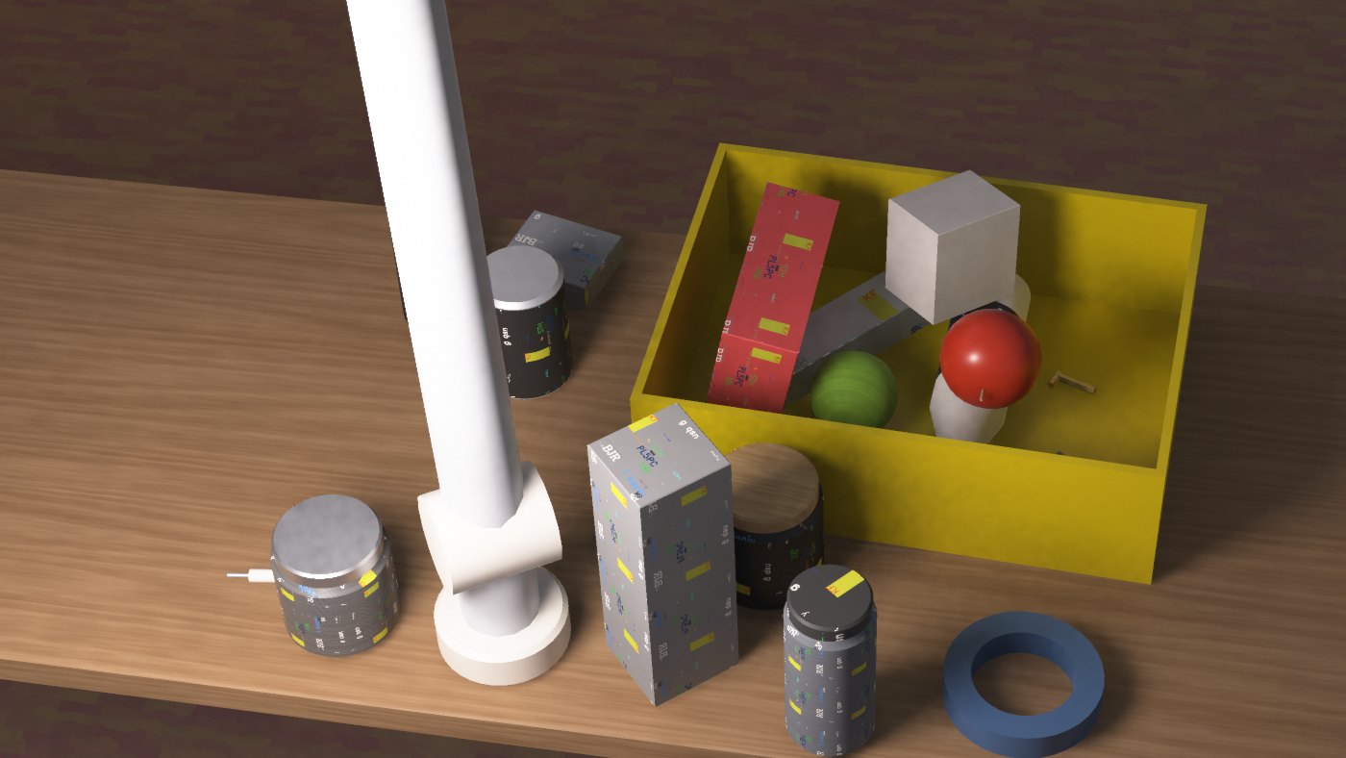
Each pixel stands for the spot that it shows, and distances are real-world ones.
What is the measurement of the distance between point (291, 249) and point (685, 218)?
129.9cm

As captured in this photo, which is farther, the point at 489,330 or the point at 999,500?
the point at 999,500

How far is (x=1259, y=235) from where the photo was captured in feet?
11.37

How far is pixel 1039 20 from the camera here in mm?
3801

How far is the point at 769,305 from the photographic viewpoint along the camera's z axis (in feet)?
6.64

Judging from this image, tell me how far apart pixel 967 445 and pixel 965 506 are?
6.4cm

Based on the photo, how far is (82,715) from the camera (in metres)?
3.00

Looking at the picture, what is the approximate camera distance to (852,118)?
366.6 cm

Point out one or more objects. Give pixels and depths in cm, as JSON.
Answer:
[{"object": "plug", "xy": [255, 575], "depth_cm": 201.9}, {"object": "can", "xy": [532, 319], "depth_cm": 208.2}]

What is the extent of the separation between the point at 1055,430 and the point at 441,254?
2.019ft

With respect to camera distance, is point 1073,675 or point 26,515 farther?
point 26,515

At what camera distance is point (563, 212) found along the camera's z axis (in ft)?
11.67

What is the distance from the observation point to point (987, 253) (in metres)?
2.08

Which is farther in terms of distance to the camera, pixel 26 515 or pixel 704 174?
pixel 704 174

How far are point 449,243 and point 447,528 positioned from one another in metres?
0.24

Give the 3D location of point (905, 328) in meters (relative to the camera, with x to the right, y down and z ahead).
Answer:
(0.191, -0.042, 2.168)

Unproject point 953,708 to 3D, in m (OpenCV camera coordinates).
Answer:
(0.202, 0.237, 1.893)

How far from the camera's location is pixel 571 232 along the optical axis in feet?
7.37
